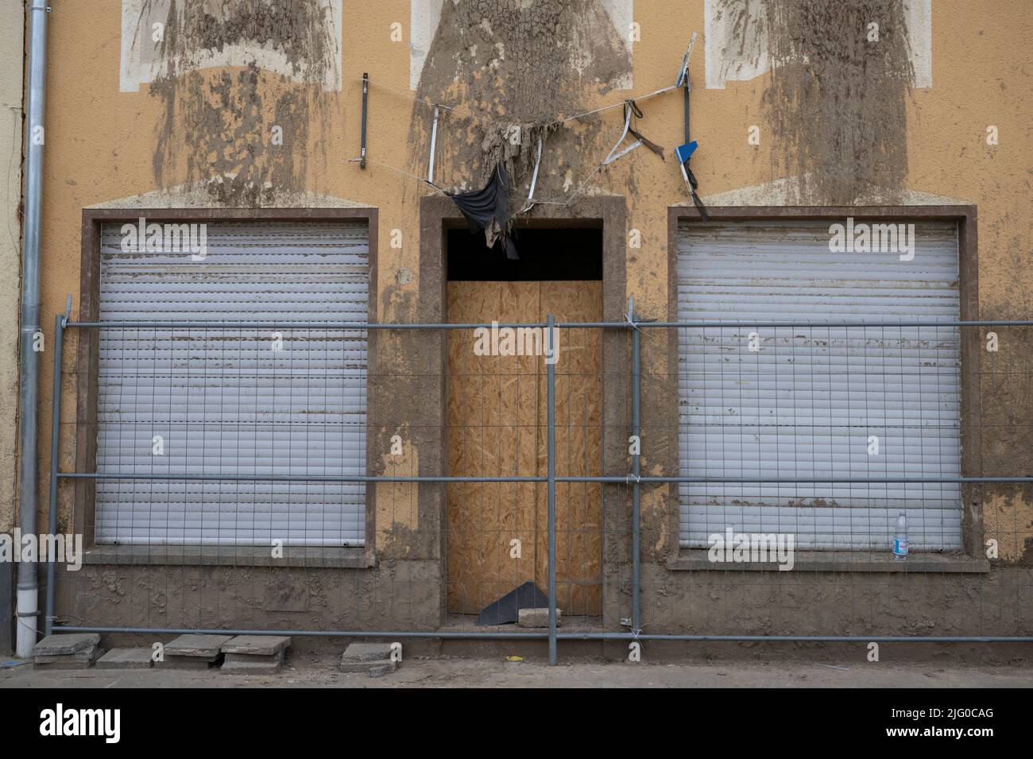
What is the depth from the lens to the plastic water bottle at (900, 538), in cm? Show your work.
Edge pixels: (901, 511), (900, 559)
Real span parallel to the image plane ≈ 37.7 cm
Span in pixels = sqrt((901 - 900)^2 + (559 - 511)^2) = 48 px
Focal length ≈ 960 px
Depth = focal length * real span / span in pixels = 960 * 37.7 / 48 = 754.0 cm
